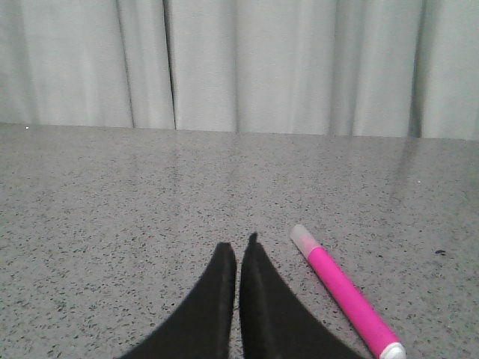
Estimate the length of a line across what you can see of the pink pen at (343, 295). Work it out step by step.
Actual size ≈ 1.5 cm
Endpoints: (336, 301), (355, 288)
Size in the image = √((355 − 336)² + (301 − 288)²) = 23 px
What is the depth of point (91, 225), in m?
0.337
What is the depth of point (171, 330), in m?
0.068
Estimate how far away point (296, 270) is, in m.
0.283
